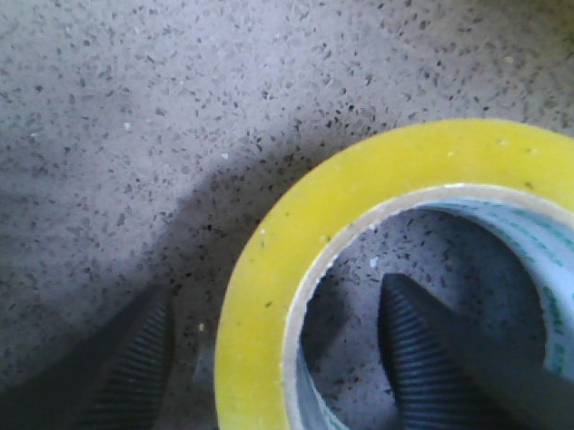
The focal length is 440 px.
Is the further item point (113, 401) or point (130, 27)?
point (130, 27)

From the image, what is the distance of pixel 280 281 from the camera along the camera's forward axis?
10.5cm

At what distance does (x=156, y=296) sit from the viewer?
0.107 metres

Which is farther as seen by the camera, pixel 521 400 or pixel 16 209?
pixel 16 209

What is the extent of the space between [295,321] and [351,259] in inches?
2.22

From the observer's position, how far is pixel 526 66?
153 millimetres

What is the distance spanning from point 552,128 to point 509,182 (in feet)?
0.209

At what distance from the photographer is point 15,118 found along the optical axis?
0.167 meters

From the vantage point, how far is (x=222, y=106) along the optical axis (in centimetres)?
16.2

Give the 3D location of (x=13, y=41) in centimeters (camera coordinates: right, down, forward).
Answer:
(-10.5, -6.7, 16.9)

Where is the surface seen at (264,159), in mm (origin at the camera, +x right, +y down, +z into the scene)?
(-8, -20, 160)

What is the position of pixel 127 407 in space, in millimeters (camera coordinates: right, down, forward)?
(-31, 37, 89)

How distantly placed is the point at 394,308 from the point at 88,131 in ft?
0.413

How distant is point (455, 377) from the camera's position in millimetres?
81

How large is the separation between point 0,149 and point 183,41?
7.9 centimetres

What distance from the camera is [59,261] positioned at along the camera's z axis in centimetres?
16.3

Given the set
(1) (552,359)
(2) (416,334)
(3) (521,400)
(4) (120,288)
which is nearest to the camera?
(3) (521,400)

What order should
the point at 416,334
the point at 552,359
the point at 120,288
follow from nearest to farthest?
the point at 416,334 < the point at 552,359 < the point at 120,288

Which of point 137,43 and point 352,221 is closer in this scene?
point 352,221

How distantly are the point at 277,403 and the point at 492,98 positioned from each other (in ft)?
0.396

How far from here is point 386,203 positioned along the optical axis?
10.4 centimetres

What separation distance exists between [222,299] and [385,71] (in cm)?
9.9

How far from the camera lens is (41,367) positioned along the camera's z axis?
161mm
